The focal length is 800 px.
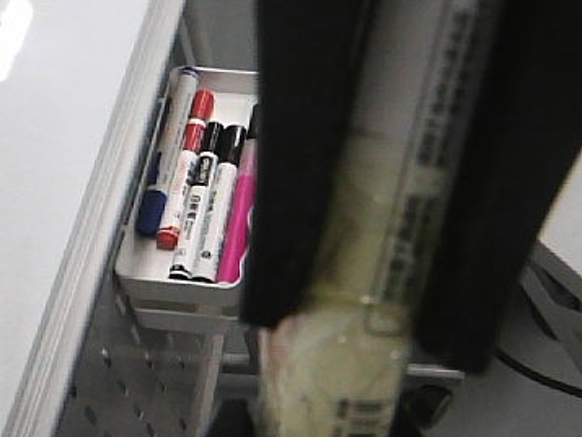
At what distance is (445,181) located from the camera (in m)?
0.075

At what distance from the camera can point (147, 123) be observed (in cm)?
40.3

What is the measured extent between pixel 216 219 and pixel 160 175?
0.054 meters

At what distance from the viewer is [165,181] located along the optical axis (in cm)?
57.4

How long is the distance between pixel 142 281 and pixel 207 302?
0.045 m

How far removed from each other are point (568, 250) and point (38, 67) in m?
0.327

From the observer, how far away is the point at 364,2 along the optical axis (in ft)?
0.235

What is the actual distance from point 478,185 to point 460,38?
0.044 ft

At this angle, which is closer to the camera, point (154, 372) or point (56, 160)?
point (56, 160)

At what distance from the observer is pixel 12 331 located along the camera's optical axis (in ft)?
1.064

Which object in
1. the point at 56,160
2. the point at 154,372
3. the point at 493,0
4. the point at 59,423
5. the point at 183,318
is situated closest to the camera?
the point at 493,0

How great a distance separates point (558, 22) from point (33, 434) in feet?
0.945

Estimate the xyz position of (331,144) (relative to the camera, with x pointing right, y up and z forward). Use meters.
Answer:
(0.004, 0.007, 0.075)

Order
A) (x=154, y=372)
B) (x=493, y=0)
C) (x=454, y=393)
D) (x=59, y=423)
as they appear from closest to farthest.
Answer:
(x=493, y=0)
(x=59, y=423)
(x=154, y=372)
(x=454, y=393)

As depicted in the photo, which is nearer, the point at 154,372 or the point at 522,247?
the point at 522,247

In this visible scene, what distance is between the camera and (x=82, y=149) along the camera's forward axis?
14.99 inches

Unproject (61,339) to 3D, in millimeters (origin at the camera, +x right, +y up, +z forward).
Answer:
(-95, -50, 334)

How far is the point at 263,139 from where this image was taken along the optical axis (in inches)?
3.02

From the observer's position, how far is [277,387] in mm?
88

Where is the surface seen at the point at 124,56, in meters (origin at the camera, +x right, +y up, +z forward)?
(-0.086, 0.084, 0.421)

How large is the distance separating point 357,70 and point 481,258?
0.069 feet

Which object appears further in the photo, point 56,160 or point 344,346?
point 56,160

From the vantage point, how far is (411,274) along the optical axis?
7.8 cm
